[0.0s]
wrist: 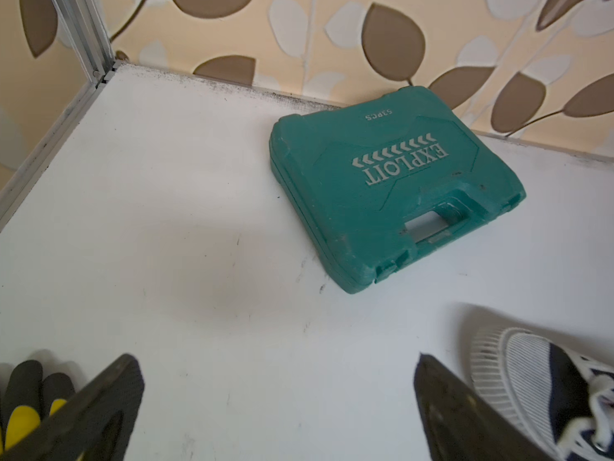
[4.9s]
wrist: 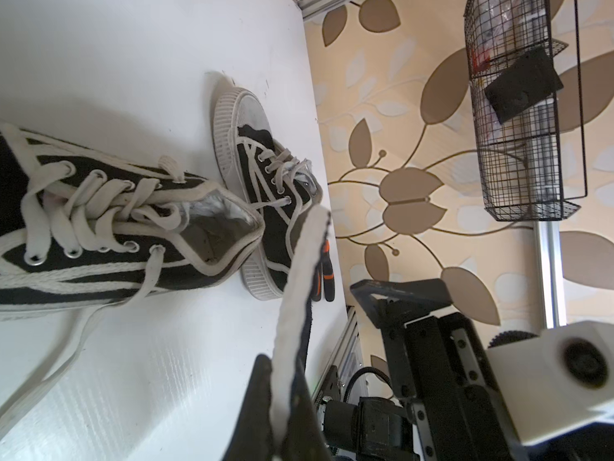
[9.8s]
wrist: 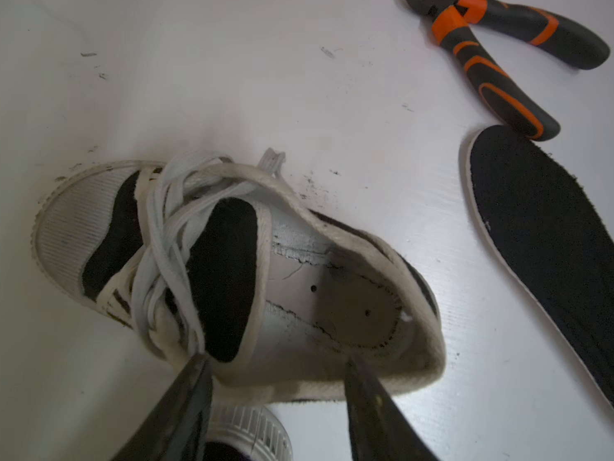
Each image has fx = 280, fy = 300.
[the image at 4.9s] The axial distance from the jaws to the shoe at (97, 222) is 0.06 m.
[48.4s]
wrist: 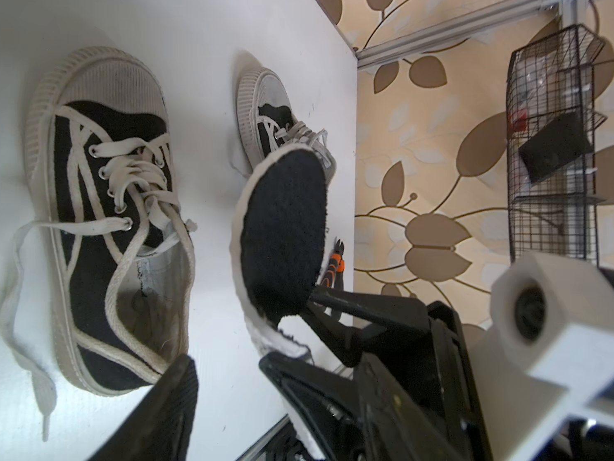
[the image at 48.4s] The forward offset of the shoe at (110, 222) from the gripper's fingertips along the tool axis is 0.09 m.
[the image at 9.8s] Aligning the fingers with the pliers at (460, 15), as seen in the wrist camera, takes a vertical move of 0.12 m up.
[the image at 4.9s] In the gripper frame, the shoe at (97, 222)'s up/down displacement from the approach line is 0.02 m up.
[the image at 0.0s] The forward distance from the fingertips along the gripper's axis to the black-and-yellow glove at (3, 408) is 0.05 m.
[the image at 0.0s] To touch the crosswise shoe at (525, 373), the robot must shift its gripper 0.20 m right, 0.12 m down and 0.08 m forward.
